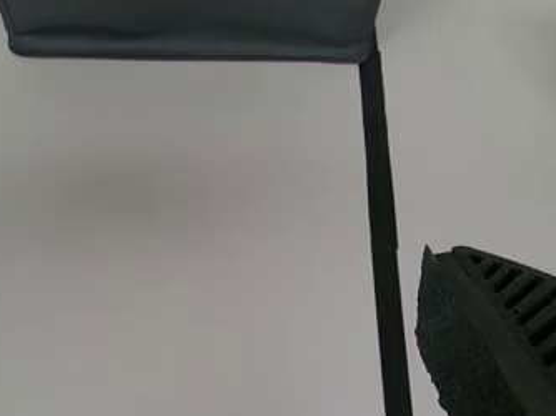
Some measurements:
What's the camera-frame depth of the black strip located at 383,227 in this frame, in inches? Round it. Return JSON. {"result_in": 19}
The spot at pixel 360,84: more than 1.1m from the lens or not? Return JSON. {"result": false}
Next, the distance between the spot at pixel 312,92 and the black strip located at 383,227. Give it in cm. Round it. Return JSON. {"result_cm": 13}
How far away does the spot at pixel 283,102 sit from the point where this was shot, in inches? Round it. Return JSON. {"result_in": 21}
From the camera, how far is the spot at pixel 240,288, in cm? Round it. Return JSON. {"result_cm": 45}
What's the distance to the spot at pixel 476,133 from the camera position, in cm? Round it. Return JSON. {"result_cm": 53}
